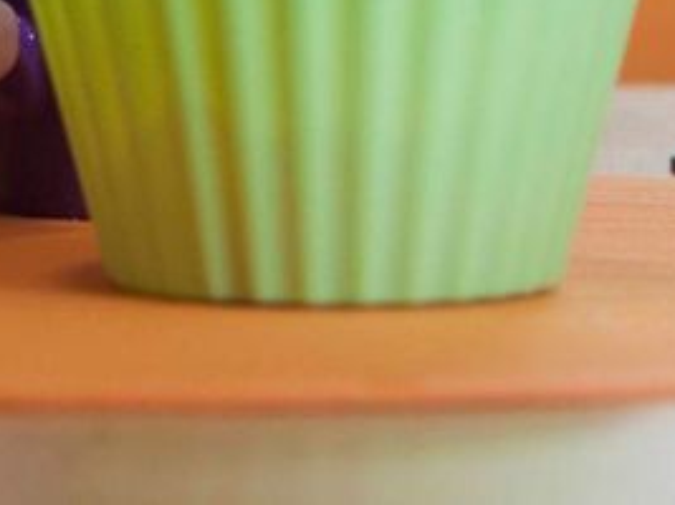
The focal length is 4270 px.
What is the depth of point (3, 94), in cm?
78.6
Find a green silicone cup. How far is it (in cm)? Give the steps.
Location: (332, 107)
Edges: (59, 102), (605, 107)
Size in the image = √((605 − 59)² + (107 − 102)²) = 546 px
Real size ≈ 8.3 cm
Depth = focal length × real size / size in the image = 4270 × 8.3 / 546 = 64.9 cm
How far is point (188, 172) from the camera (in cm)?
65.7
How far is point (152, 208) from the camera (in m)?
0.662
